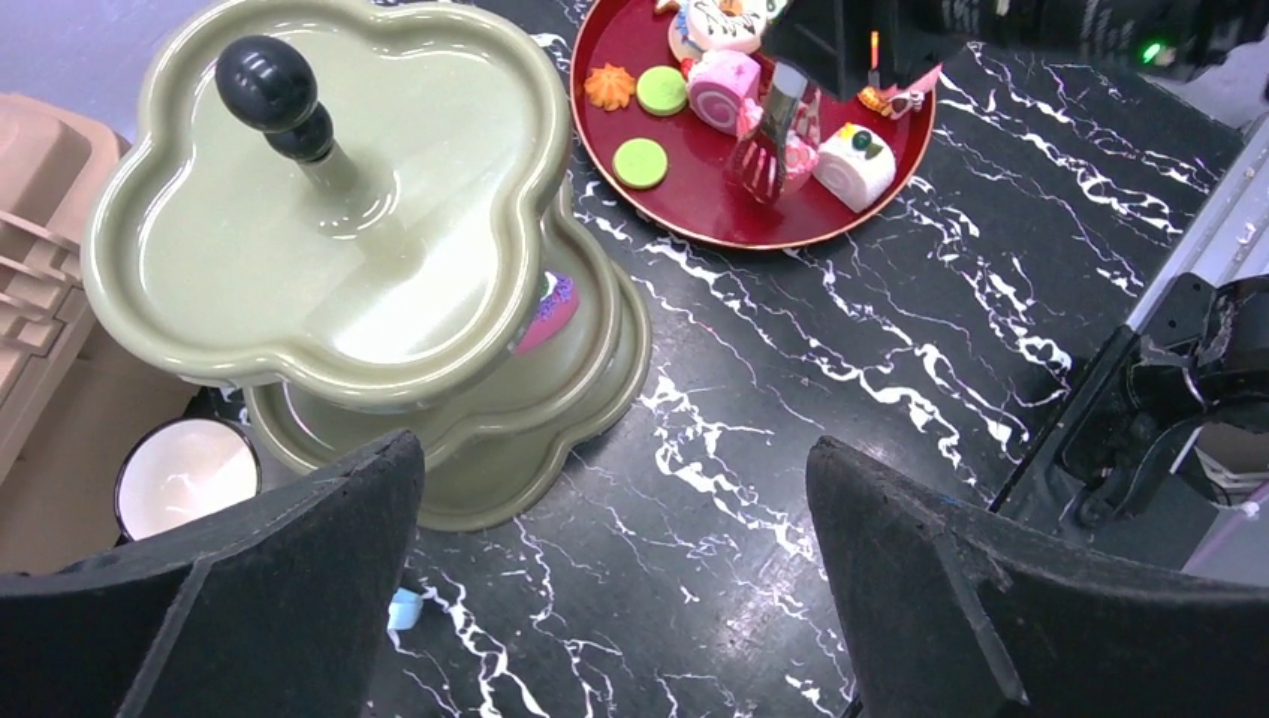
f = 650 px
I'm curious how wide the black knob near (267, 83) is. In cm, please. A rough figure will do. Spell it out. Three centimetres
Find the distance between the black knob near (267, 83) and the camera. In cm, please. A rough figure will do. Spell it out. Twenty centimetres
